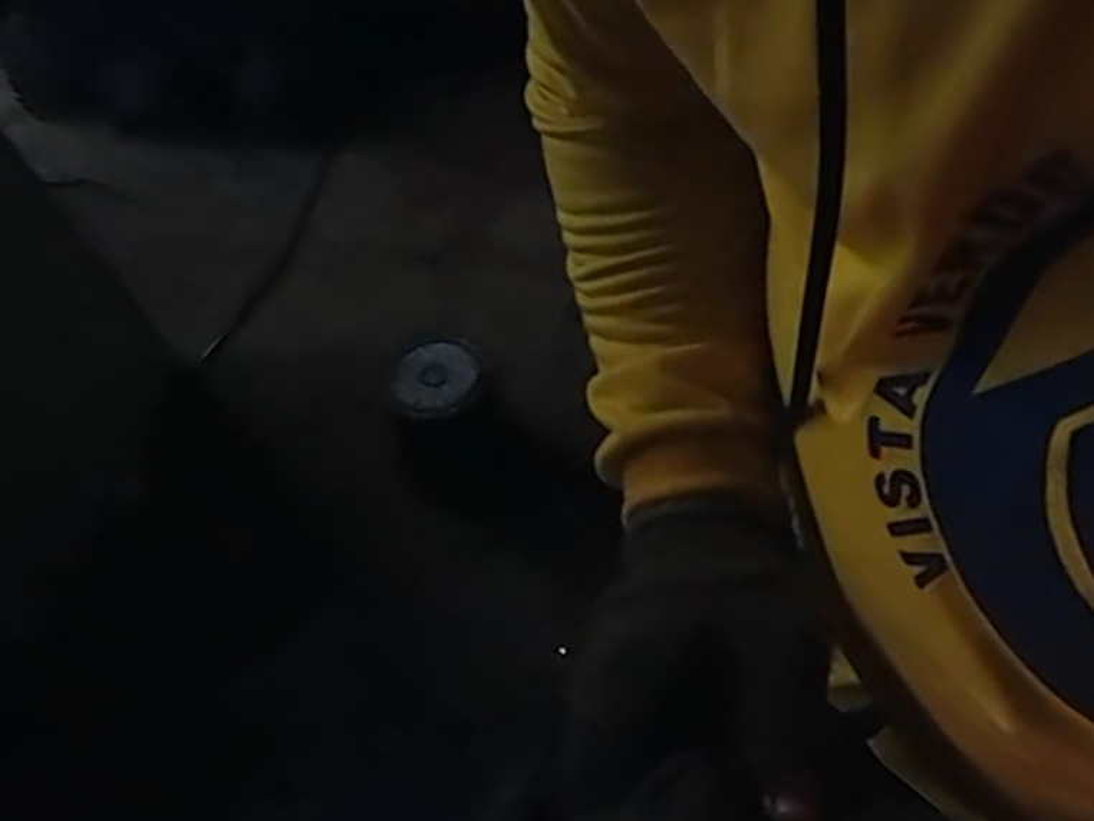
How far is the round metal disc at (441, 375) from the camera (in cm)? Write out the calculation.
Edge pixels: (391, 379), (480, 379)
True span ≈ 12.8 cm
Span in the image = 480 − 391 = 89 px
Focal length ≈ 920 px
Depth = focal length × true span ÷ span in the image = 920 × 12.8 ÷ 89 = 132.3 cm
